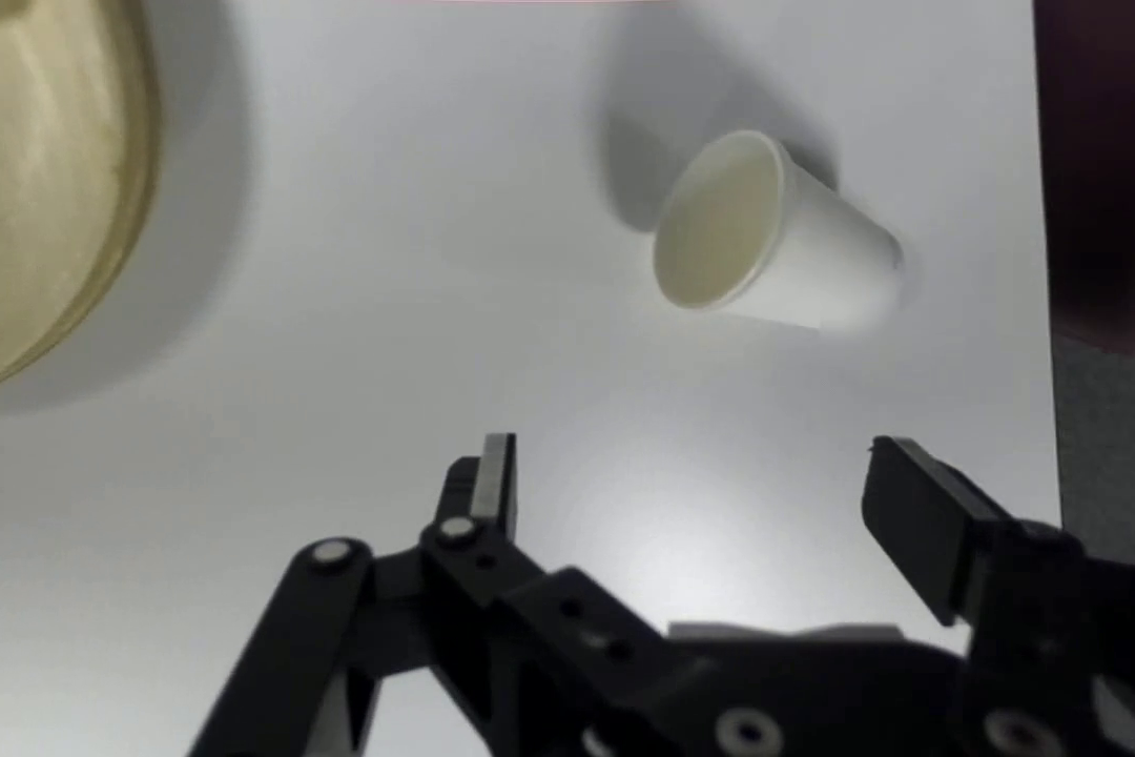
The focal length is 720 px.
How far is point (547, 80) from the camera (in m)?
0.309
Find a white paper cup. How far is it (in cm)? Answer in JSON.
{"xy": [771, 253], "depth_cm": 28.3}
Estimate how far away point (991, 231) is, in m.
0.395
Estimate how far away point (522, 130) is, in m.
0.315
